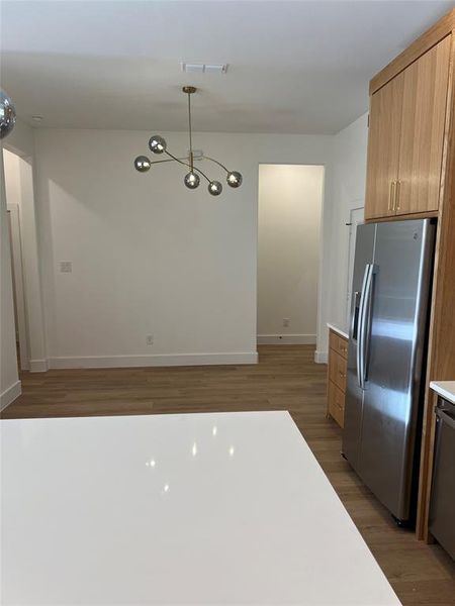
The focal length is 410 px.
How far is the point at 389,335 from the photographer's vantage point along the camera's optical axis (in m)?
2.31

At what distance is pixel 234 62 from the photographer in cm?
293

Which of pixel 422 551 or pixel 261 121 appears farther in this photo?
pixel 261 121

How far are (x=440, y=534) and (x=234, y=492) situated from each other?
1.57 meters

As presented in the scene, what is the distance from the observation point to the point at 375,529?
2320mm

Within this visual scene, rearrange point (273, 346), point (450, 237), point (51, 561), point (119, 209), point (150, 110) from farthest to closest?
point (273, 346), point (119, 209), point (150, 110), point (450, 237), point (51, 561)

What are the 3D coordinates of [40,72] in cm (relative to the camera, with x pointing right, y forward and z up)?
(-144, 317, 178)

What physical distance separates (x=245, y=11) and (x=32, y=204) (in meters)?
3.62

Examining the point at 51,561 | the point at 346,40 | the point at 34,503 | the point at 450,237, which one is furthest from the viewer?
the point at 346,40

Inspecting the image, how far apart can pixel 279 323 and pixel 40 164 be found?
13.1 feet

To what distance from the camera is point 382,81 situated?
2.54 meters

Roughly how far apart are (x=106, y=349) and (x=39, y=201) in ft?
6.56

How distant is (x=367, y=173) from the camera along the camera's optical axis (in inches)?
109

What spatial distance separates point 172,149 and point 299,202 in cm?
227

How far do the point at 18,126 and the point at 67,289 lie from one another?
1897mm

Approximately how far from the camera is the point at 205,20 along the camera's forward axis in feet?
7.80

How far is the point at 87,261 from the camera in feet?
16.8

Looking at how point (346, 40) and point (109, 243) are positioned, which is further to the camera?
point (109, 243)

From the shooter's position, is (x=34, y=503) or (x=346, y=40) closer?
(x=34, y=503)

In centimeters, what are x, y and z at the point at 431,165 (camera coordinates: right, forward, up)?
(103, 207, 69)

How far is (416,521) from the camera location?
7.46 feet

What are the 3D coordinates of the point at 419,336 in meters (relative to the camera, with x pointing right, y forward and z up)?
(0.99, 2.11, -0.17)

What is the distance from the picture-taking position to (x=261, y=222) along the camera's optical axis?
6.34 metres
